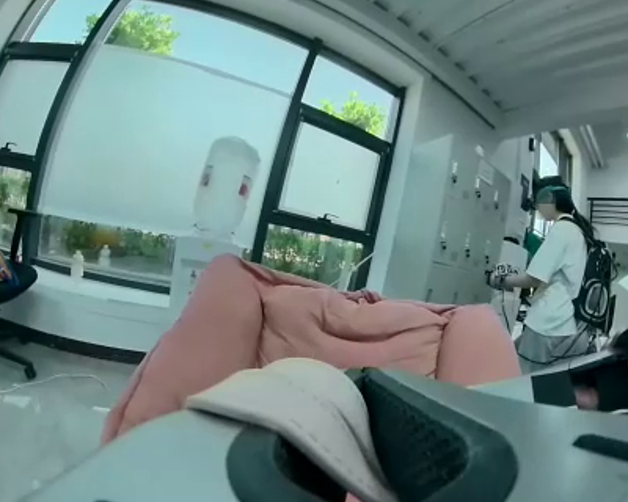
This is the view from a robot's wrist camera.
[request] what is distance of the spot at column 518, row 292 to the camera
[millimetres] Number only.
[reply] 1757
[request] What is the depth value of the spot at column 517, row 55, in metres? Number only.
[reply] 1.269
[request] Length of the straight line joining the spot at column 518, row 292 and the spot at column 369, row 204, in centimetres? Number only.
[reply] 170.9
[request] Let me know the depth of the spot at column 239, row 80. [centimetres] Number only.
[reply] 155.5
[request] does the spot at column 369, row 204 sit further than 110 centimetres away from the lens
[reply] yes
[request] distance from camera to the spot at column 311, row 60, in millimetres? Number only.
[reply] 1690
